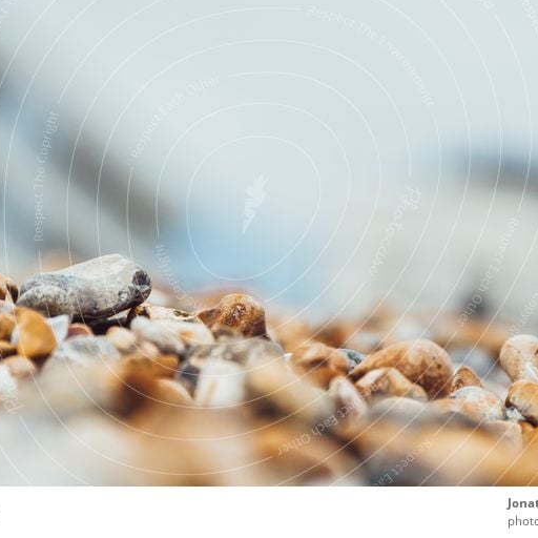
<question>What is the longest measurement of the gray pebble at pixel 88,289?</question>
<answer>Approximately 4.9 centimetres</answer>
